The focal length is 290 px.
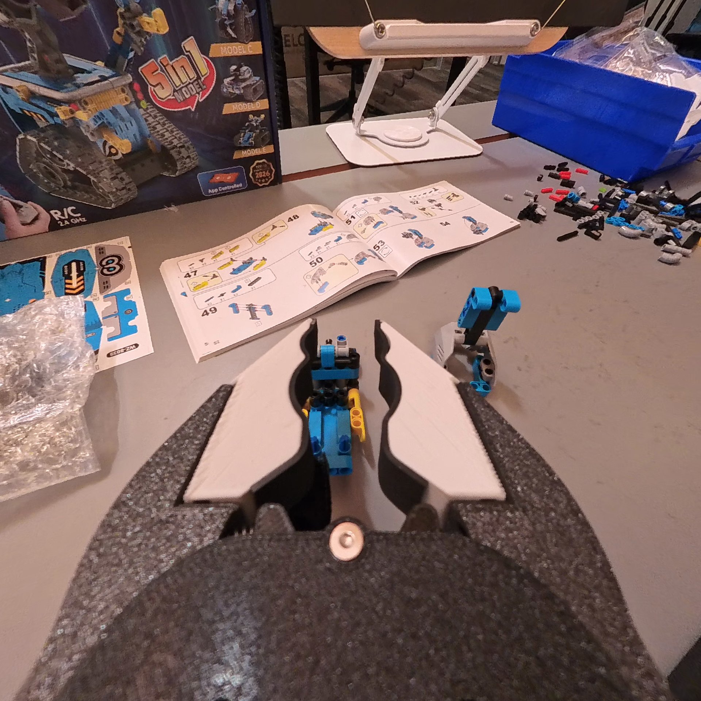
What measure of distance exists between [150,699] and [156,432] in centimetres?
17.9

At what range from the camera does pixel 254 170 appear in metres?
0.354

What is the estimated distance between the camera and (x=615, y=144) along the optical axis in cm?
40.5

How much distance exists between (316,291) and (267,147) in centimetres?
21.5

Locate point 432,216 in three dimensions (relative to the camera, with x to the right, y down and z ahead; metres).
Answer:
(0.095, -0.156, 0.342)

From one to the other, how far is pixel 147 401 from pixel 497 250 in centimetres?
34.6

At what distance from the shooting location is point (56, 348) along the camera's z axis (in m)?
0.181

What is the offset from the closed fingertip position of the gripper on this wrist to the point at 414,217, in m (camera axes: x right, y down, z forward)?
(0.072, -0.135, 0.178)

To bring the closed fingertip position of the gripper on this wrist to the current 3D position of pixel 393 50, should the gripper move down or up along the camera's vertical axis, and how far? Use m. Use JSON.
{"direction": "up", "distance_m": 0.311}

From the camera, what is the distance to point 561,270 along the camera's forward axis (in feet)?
0.977

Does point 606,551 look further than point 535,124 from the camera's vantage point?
No

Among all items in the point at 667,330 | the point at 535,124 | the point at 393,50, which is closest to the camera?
the point at 667,330

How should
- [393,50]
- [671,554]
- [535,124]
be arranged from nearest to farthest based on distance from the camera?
[671,554]
[393,50]
[535,124]

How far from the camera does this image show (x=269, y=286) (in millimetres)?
261

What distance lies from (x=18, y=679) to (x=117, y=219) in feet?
1.187

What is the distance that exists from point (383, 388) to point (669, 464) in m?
0.210

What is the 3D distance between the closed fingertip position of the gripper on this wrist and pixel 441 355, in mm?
88

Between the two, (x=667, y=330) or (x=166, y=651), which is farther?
(x=667, y=330)

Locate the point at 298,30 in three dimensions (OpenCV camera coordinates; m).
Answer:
(-0.458, -2.800, 2.573)

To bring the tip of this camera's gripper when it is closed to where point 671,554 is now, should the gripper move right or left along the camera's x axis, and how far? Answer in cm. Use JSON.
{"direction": "right", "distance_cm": 17.0}

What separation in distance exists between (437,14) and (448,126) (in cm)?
22.7

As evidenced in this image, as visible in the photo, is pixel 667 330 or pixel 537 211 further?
pixel 537 211

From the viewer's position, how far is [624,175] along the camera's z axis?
1.350 ft

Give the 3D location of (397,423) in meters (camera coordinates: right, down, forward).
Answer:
(0.013, 0.020, 0.080)

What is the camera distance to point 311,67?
155.7 cm

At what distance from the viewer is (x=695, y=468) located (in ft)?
0.602

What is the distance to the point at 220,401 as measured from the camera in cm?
8.6
